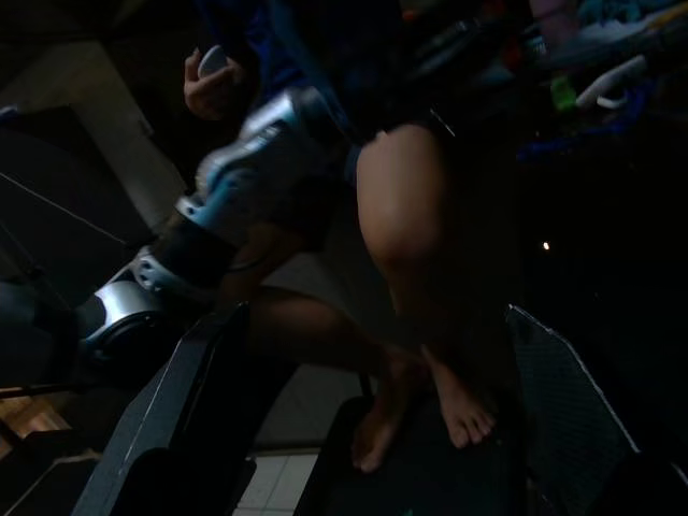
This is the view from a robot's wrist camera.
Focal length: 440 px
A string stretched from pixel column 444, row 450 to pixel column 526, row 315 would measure 0.696 metres.
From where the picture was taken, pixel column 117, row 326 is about 0.272 metres away.
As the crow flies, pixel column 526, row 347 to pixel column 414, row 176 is 0.437 metres.
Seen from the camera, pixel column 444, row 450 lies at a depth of 0.709 metres.
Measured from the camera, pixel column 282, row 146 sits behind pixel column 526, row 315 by 0.188 metres.
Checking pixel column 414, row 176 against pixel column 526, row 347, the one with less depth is pixel column 526, row 347.
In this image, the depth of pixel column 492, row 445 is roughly 0.679 metres.
